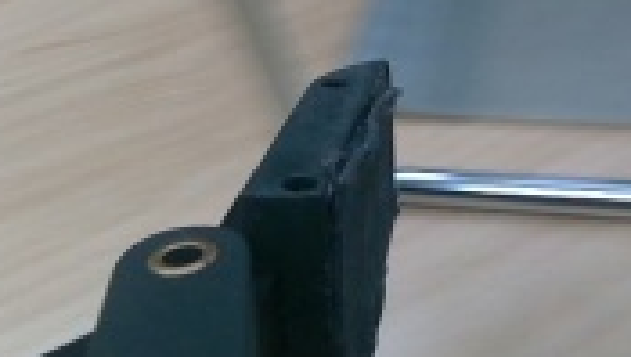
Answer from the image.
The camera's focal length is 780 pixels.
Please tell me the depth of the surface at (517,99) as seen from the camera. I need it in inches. 9.1in.
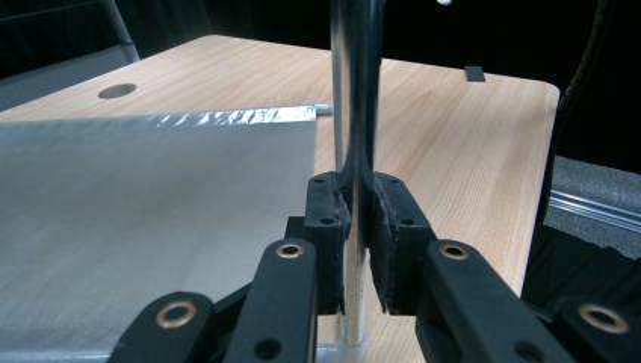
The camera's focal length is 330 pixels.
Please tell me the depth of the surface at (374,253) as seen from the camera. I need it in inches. 3.7in.
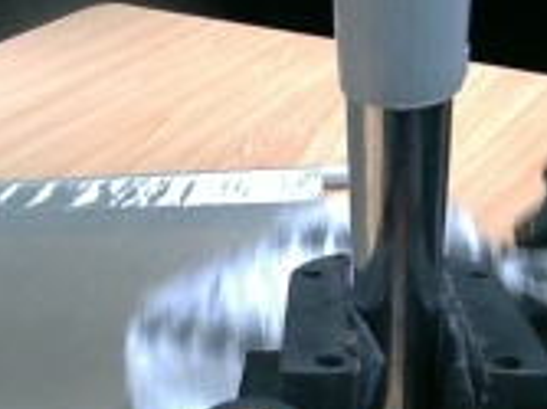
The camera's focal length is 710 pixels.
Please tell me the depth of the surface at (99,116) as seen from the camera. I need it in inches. 18.7in.
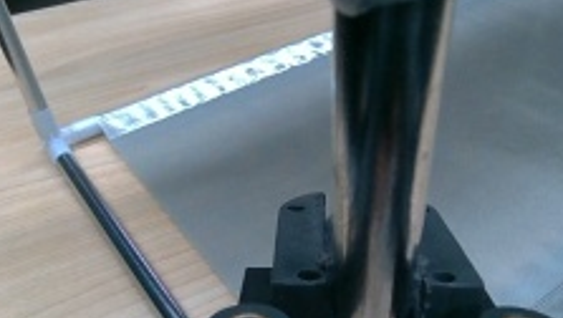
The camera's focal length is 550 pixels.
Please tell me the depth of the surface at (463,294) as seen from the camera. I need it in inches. 2.9in.
